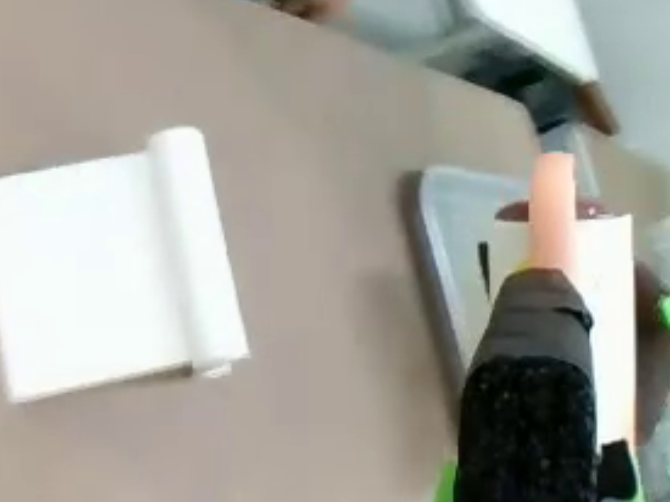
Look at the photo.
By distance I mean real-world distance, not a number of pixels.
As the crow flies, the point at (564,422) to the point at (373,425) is 0.529 m.
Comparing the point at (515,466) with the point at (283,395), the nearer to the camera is the point at (515,466).
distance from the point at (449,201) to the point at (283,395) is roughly 0.348 m
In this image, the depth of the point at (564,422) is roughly 0.113 m.
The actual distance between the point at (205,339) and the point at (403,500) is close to 0.300 m.
